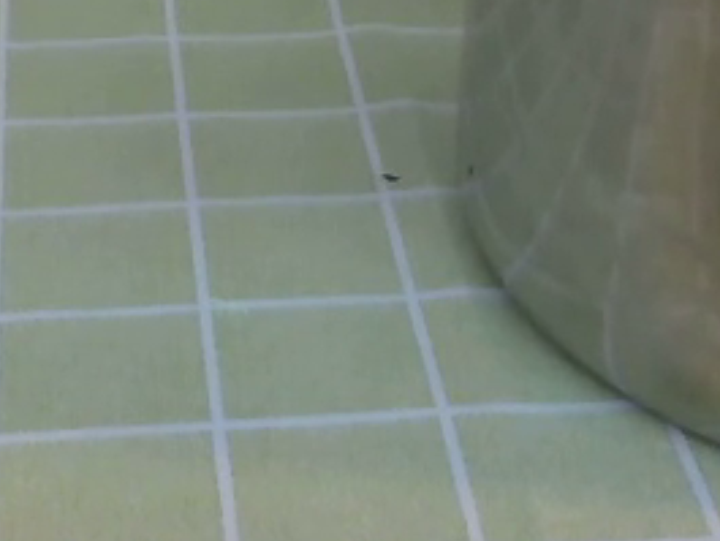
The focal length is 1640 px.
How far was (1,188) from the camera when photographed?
0.441 m

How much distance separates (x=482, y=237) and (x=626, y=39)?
9.9 cm

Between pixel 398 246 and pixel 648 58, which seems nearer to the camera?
pixel 648 58

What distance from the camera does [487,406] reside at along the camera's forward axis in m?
0.382

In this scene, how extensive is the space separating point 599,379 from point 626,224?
52 mm

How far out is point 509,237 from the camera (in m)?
0.398

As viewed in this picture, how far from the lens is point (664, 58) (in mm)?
322

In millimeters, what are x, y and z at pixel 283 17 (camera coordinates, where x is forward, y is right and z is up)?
(521, -24, 80)

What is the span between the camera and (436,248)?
430 millimetres

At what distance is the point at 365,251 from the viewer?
427 millimetres

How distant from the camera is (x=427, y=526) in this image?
1.153 feet

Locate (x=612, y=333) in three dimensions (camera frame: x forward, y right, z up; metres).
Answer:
(0.372, 0.057, -0.014)

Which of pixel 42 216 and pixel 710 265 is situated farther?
pixel 42 216

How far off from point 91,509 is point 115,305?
70mm

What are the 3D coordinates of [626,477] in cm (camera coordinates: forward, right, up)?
(36.6, 5.9, -4.6)

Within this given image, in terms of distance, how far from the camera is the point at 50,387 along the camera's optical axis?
37.9 cm

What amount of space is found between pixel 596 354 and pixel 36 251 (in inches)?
5.72

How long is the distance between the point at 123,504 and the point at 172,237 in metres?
0.097

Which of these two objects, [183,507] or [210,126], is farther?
[210,126]

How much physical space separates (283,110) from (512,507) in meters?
0.166

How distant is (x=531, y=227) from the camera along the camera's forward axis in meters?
0.384
